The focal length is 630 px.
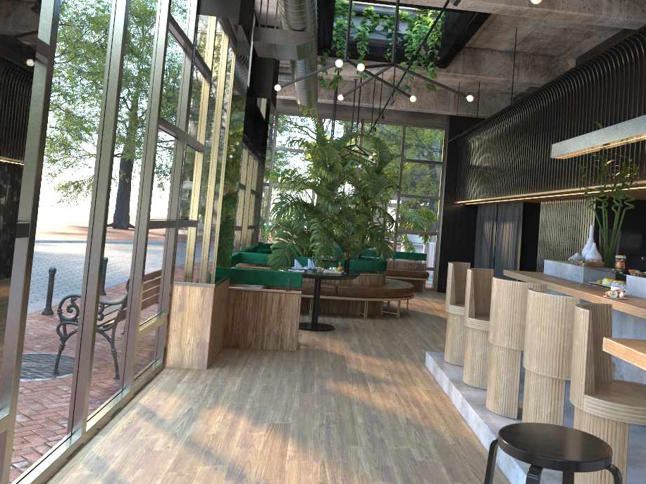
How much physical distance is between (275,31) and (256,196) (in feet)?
11.6

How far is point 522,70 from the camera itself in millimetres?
9863

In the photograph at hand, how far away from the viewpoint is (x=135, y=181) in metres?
4.68

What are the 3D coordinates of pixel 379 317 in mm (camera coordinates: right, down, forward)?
(878, 1163, 9744)

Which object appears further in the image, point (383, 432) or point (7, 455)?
point (383, 432)

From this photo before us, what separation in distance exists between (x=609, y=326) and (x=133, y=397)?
3506 millimetres

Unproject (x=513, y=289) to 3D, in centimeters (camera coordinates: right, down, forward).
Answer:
(137, 34, 442)

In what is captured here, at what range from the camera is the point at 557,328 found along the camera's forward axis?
11.8ft

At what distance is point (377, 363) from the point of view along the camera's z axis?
661 centimetres

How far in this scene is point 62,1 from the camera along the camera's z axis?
123 inches

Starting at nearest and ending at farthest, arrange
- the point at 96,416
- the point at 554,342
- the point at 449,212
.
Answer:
1. the point at 554,342
2. the point at 96,416
3. the point at 449,212

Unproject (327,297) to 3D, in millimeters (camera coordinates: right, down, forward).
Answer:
(83, 820, 9370)

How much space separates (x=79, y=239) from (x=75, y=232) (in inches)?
3.4

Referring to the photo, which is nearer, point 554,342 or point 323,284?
point 554,342

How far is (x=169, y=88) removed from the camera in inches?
211

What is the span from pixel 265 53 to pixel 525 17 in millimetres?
3682

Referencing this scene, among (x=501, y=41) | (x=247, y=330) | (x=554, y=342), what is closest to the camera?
(x=554, y=342)

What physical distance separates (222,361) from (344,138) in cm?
578

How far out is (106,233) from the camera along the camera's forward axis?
4184 millimetres

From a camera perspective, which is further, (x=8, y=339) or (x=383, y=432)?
(x=383, y=432)

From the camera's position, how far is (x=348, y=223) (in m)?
9.89

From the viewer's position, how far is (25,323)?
9.97 ft

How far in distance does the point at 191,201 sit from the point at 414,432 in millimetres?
2908
